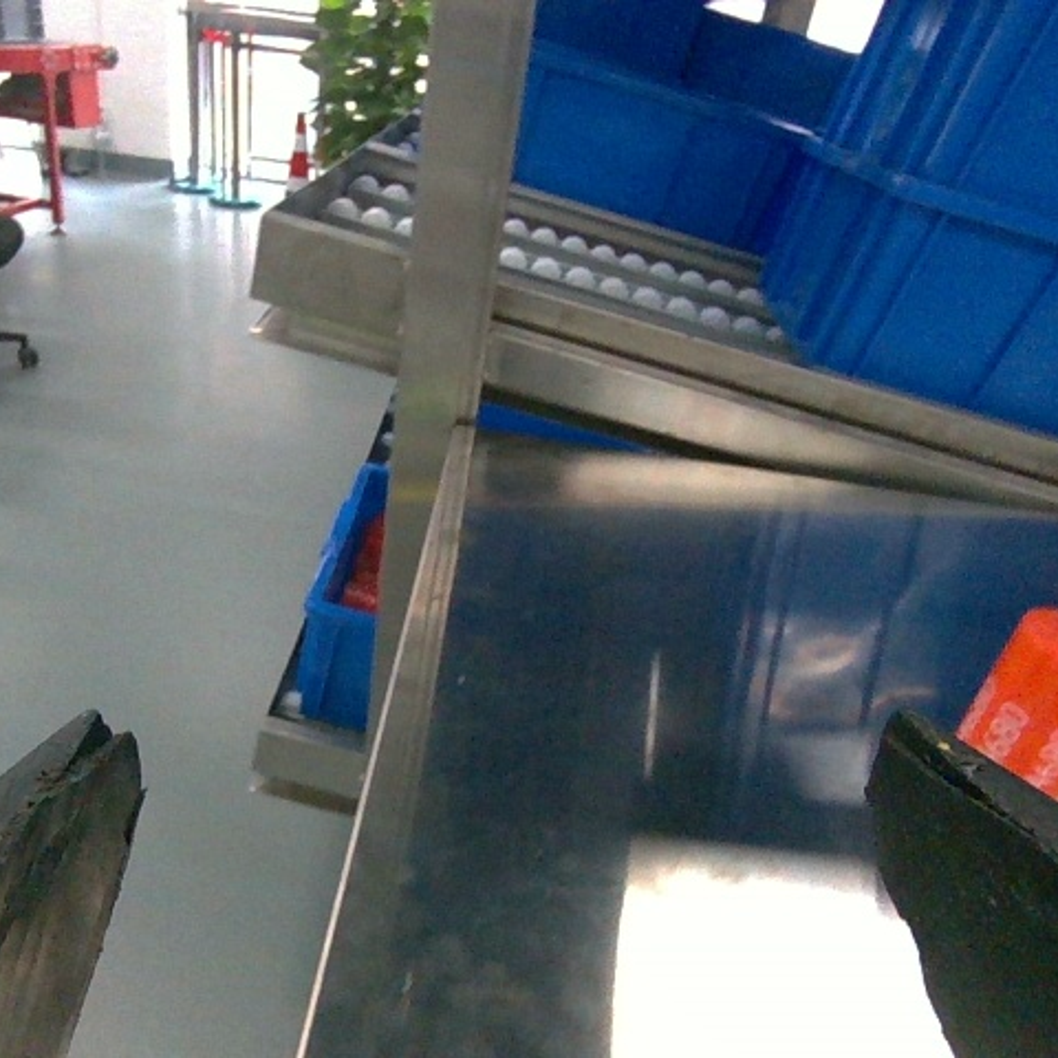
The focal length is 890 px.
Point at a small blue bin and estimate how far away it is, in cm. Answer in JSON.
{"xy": [679, 159], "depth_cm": 111.2}
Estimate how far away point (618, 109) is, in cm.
108.4
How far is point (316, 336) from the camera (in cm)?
74.0
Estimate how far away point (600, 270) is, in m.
1.02
